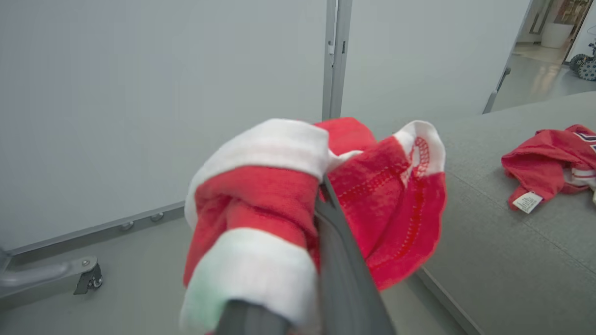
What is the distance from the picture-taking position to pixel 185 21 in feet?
1.661

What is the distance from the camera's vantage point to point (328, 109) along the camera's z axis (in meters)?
0.803

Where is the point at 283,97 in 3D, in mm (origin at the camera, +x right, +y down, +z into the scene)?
(-44, -209, 706)

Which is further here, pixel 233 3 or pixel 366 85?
pixel 366 85

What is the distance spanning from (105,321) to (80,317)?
6.6 cm

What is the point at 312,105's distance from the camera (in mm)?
765

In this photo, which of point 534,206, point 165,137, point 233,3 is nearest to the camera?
point 534,206

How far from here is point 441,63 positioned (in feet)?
2.978

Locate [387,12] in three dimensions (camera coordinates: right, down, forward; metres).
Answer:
(0.271, -0.474, 0.704)

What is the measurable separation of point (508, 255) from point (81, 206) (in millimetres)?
914

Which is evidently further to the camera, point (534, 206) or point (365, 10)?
point (365, 10)

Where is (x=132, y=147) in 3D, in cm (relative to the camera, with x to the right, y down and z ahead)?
(-41.3, -4.9, 59.0)

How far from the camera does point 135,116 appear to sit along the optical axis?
0.557 m

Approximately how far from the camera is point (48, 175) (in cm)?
53.2

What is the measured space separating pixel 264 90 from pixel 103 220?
579 millimetres

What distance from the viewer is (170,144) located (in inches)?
24.77

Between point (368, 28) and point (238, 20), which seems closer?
point (238, 20)

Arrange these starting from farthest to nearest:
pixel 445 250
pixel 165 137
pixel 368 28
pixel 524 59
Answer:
pixel 524 59 > pixel 368 28 > pixel 165 137 > pixel 445 250

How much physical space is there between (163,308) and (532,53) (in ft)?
16.968

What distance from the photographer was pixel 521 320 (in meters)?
0.341

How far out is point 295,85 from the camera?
70.3 cm

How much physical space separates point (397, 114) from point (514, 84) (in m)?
2.251

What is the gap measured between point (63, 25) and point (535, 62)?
453.8 cm
